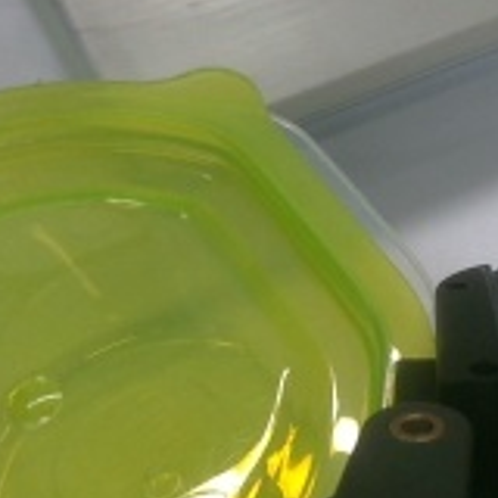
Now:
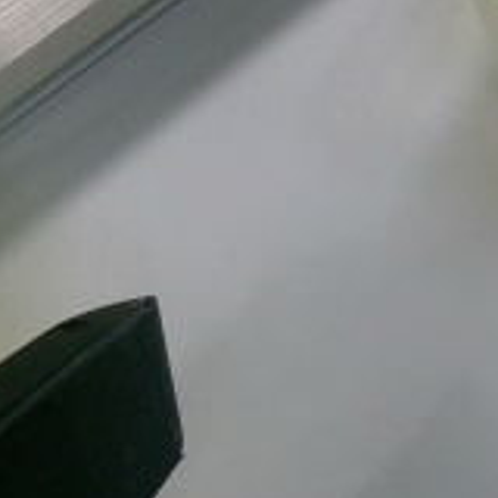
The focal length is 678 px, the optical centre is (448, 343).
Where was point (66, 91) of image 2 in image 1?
[407, 94]
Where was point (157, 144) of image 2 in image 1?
out of view
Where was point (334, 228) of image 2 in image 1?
out of view
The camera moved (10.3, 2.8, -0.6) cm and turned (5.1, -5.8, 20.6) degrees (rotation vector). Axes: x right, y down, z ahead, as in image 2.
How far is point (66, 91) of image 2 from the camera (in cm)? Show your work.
Match in image 1: (407, 94)
Lens distortion: small
Without the rotation = (407, 94) rotated by (-5.1, 5.8, -20.6) degrees = (403, 178)
Disparity in x = 403 − 66 = 337 px
Pixels from centre = 403 − 448 = -45 px
Depth = (focal length × move right − pixels from centre × move ahead) / disparity = (678 × 10.3 − (-45) × (-0.6)) / 337 = (6983.4 − 27) / 337 = 6956.4 / 337 = 20.6 cm
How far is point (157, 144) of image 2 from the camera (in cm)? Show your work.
Match in image 1: out of view, so can't triangulate
Depth by eye ≈ 18.9 cm
